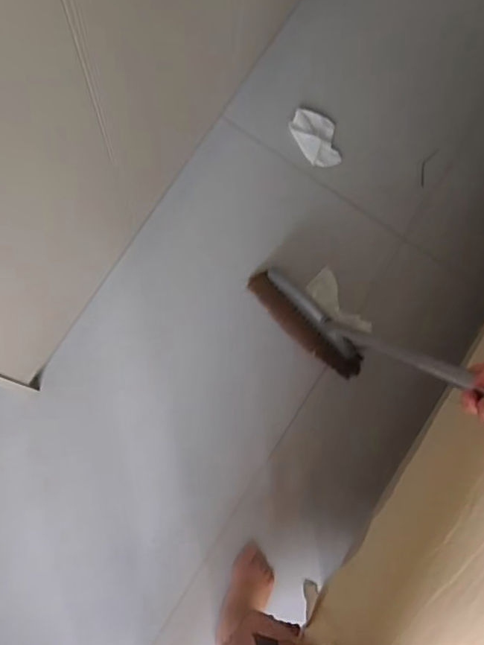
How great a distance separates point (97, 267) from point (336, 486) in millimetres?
707

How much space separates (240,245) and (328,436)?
0.480 m

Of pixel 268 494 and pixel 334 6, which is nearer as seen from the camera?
pixel 268 494

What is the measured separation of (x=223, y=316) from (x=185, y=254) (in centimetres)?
15.7

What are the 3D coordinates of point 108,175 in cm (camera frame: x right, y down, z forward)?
(-25.3, -27.1, 109.5)

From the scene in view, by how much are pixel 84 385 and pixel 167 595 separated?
497 mm

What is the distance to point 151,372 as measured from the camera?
121.6 centimetres

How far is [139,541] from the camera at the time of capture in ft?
3.790

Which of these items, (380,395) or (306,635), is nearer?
(306,635)

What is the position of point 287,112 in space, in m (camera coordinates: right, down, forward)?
(0.109, -0.492, 1.396)

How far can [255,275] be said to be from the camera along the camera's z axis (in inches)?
49.91

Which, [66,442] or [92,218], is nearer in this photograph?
[92,218]

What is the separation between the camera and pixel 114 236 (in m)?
1.162

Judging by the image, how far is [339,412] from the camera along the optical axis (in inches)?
48.73

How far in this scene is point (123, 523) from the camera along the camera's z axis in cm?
116.8

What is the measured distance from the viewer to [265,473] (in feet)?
3.965

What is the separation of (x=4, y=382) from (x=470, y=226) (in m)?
1.146

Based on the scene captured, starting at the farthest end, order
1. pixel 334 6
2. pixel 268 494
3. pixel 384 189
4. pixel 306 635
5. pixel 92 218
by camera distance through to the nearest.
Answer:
pixel 334 6 > pixel 384 189 > pixel 268 494 > pixel 92 218 > pixel 306 635

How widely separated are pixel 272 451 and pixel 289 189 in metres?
0.621

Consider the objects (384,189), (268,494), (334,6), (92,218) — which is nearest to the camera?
(92,218)

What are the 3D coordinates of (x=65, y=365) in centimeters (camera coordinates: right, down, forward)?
(-39.2, 9.9, 121.5)

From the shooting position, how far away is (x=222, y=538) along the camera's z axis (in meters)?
1.145

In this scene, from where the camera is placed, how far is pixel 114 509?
1.177 m
